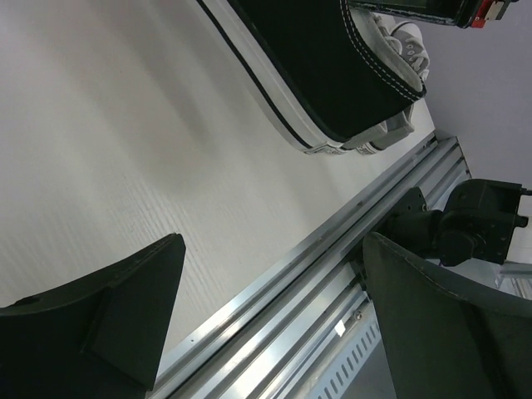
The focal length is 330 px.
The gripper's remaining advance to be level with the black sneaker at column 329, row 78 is 9cm.
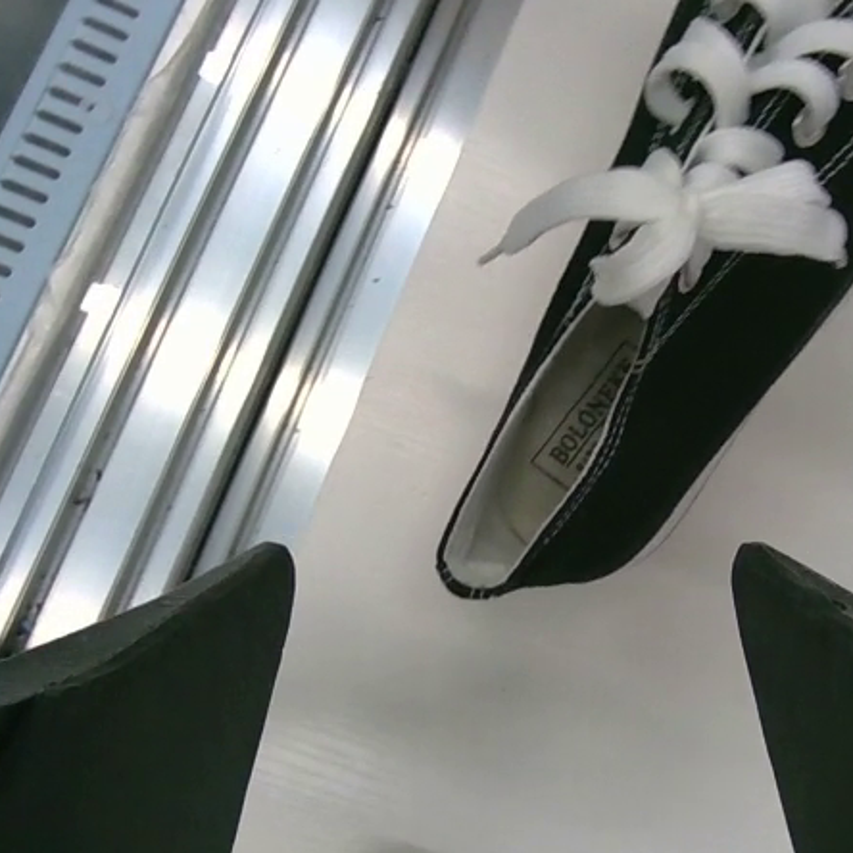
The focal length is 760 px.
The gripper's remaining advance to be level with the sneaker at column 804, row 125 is 10cm.
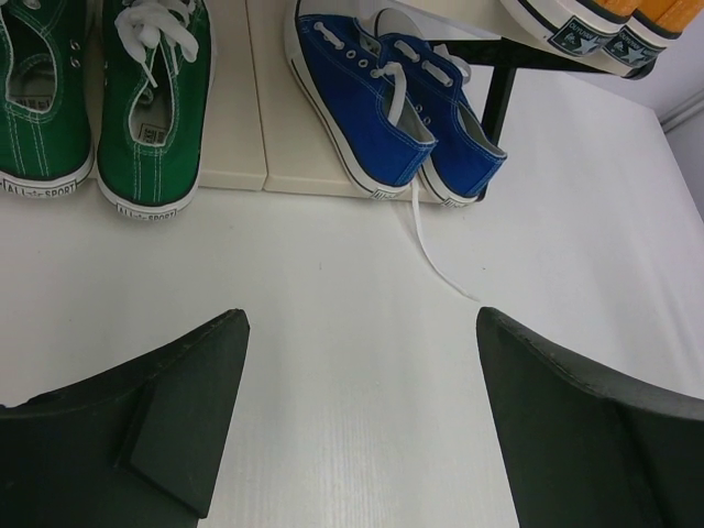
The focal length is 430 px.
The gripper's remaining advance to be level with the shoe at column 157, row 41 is 22cm.
